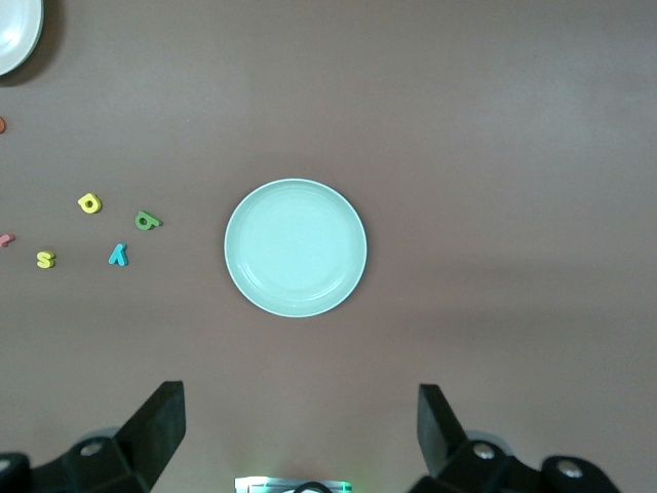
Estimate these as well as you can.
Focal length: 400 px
* **the blue plate width (real):** 19.7 cm
* **lens-to-blue plate distance:** 57.3 cm
